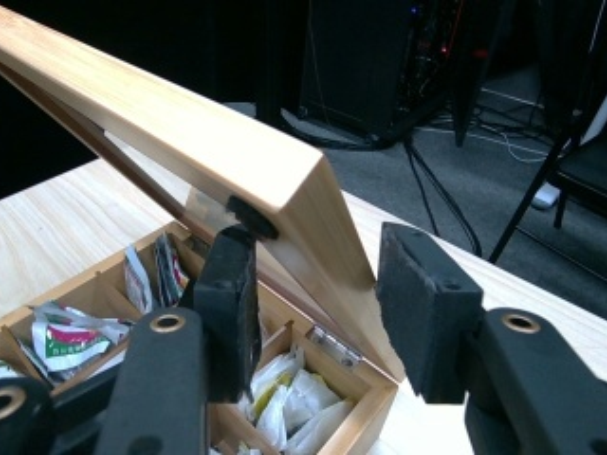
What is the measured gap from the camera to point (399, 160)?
69.70 inches

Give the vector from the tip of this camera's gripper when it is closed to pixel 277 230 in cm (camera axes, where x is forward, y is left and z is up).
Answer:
(-4.1, 0.7, 0.6)

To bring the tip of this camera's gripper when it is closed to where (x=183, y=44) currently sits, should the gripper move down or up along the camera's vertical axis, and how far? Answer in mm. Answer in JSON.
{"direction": "up", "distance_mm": 645}

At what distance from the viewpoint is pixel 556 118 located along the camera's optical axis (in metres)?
1.925

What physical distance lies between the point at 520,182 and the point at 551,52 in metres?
0.616

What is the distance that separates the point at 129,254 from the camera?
31.2cm

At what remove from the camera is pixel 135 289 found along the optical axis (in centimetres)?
30.2

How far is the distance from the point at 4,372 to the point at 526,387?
308 mm

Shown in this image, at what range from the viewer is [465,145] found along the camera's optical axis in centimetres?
188.2

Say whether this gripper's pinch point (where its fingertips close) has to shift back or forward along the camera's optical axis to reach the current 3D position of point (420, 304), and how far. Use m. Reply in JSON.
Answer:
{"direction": "back", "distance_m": 0.035}

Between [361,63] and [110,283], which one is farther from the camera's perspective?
[361,63]

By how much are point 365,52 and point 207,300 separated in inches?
67.08

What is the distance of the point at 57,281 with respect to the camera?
395 millimetres

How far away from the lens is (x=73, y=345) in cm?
27.2

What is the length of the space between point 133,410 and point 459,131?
5.665 feet

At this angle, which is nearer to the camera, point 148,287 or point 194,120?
point 194,120

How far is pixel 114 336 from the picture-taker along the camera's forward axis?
26.9 centimetres

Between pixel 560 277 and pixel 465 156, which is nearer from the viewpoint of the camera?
pixel 560 277

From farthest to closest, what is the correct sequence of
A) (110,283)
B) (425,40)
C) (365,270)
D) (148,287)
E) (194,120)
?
1. (425,40)
2. (110,283)
3. (148,287)
4. (365,270)
5. (194,120)

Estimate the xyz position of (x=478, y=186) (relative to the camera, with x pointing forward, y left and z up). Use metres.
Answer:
(1.641, -0.682, 0.159)

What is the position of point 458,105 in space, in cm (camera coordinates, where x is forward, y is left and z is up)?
(176.9, -65.0, 51.6)

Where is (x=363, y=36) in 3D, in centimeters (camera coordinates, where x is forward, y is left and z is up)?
(157.2, -22.5, 72.3)

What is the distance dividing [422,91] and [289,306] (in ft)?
6.065

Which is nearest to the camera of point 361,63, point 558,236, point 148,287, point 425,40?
point 148,287

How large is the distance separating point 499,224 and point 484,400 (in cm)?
155.2

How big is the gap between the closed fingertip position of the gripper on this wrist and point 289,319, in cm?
18.3

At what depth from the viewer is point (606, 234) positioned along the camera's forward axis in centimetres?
146.2
